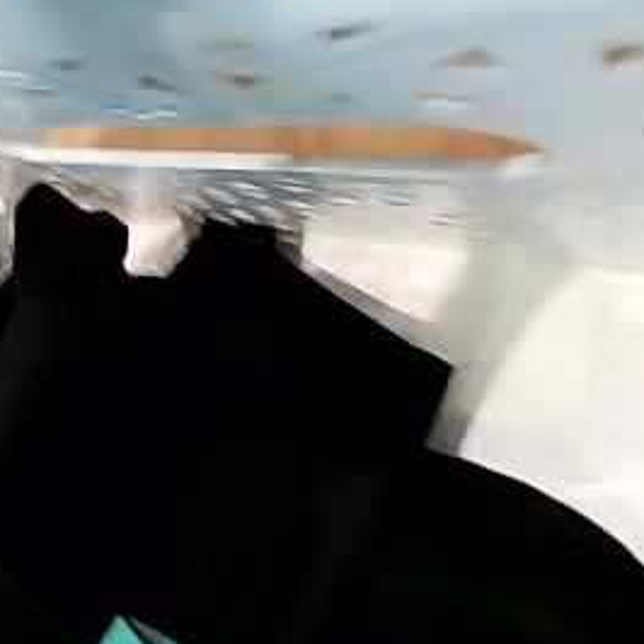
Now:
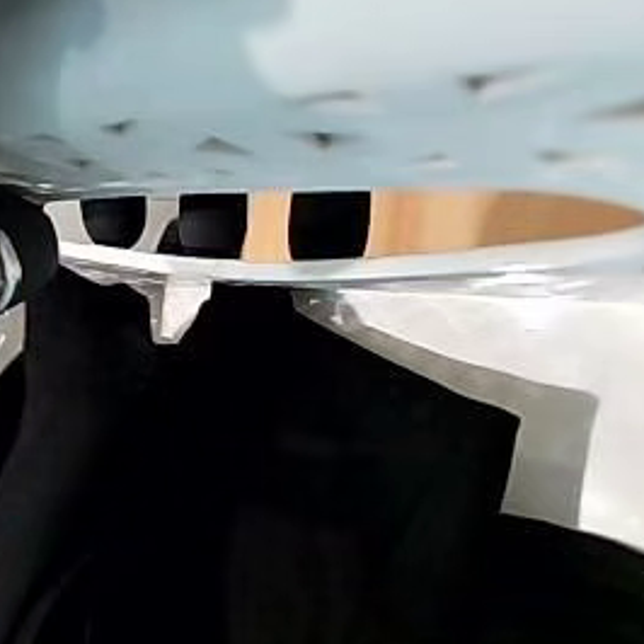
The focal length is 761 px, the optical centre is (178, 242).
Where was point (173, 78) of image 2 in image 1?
moved
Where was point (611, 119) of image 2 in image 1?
on the gripper
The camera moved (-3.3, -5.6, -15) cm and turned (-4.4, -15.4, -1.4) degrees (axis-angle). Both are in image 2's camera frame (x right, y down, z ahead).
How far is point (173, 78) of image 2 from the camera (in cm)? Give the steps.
Match in image 1: it moved, so can't triangulate
Depth by eye ≈ 6.7 cm
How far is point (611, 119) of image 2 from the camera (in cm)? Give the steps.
Match in image 1: it moves with the camera, so can't triangulate
Depth by eye ≈ 5.5 cm
